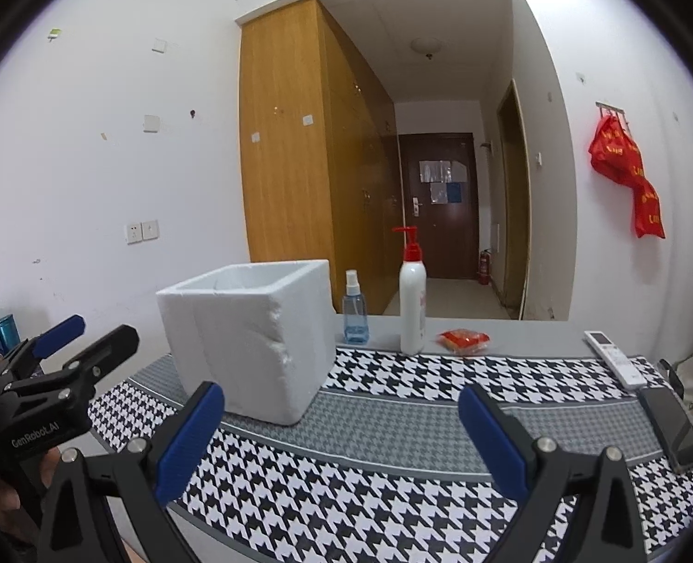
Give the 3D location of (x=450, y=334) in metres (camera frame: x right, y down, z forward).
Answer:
(0.177, 0.087, 0.453)

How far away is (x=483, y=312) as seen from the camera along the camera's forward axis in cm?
253.0

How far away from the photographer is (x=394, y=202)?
3259 millimetres

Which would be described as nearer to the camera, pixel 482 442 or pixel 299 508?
pixel 482 442

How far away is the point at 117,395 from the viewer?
1.073 feet

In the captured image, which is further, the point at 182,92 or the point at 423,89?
the point at 423,89

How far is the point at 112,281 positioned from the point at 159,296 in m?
0.930

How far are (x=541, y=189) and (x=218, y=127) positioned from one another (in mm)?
2014

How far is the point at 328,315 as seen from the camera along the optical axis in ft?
1.309

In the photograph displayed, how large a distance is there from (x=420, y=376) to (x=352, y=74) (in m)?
2.260

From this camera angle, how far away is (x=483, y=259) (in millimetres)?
3432

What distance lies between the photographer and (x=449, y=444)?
0.794 ft

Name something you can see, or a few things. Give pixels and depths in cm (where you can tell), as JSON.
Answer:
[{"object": "black phone", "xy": [675, 427]}, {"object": "cloth", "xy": [363, 497], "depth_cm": 19.1}, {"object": "box", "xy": [252, 340], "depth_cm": 26.6}, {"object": "small red soft packet", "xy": [463, 340], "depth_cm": 42.2}, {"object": "white remote", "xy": [615, 358]}, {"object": "small blue spray bottle", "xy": [355, 314], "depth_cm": 48.6}]

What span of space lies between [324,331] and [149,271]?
1095mm

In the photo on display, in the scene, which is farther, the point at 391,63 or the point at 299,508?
the point at 391,63

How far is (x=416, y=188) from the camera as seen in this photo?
367.3cm

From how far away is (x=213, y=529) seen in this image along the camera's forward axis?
5.83 inches

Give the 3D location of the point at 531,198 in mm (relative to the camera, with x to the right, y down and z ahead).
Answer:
(1328, -618, 1657)
